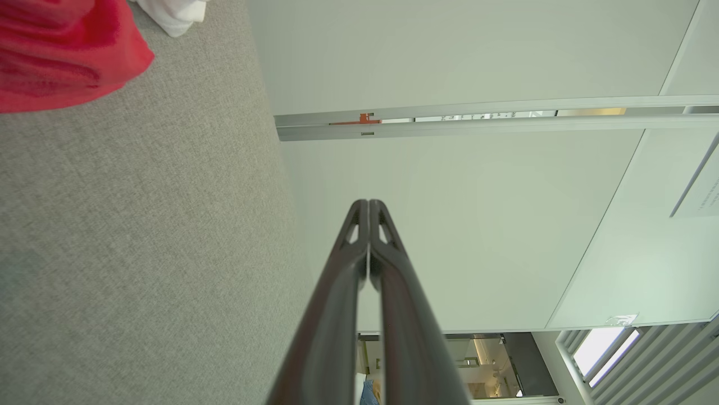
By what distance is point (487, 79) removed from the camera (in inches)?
25.92

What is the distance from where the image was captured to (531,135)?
0.73 metres

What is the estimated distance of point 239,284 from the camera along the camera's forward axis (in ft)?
0.90

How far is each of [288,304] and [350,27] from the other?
0.58m

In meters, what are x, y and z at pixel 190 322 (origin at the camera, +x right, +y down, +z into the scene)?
(-0.128, 0.098, 0.205)

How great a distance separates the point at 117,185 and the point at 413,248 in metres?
0.88

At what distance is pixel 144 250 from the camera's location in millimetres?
168

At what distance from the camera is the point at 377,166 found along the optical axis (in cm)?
79.4

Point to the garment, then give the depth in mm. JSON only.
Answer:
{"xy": [61, 56], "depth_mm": 92}

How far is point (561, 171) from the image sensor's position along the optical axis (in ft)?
2.55

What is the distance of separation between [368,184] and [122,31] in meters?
0.73

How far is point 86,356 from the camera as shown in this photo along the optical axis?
13.3 centimetres

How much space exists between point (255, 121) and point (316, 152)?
45.8 centimetres

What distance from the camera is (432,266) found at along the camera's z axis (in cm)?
99.8

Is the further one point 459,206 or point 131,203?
point 459,206

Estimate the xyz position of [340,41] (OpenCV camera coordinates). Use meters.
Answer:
(-0.042, -0.350, 0.628)

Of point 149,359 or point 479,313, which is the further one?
point 479,313

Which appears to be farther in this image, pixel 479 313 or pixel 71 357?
pixel 479 313
